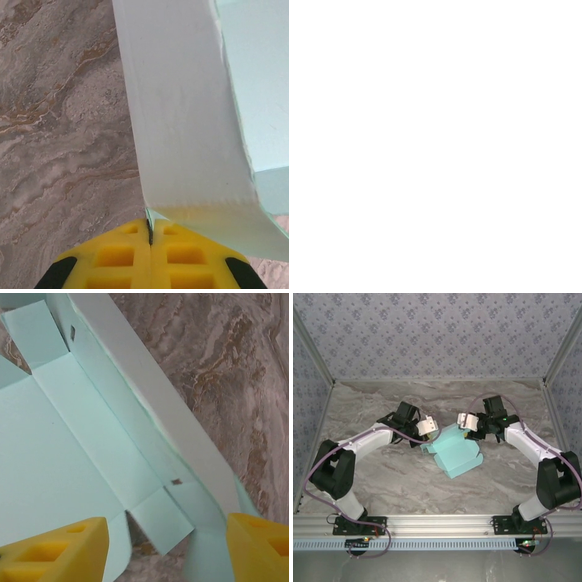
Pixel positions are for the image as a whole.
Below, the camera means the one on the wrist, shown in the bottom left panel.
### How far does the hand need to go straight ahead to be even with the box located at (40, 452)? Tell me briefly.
Still 10.1 cm.

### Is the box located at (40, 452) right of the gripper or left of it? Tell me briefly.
I'm going with left.

